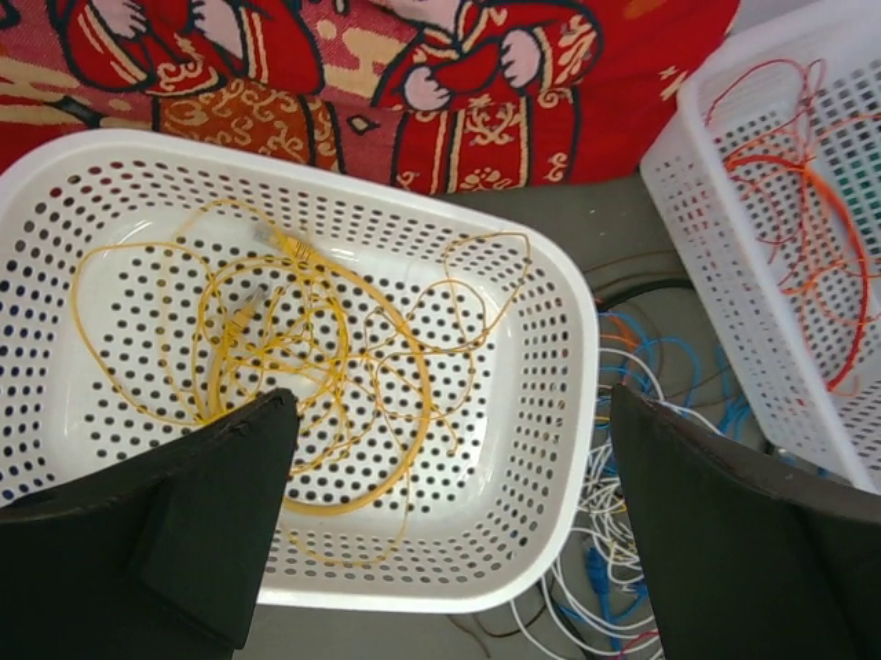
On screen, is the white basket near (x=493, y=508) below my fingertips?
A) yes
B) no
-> A
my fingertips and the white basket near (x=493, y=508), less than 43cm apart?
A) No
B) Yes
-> B
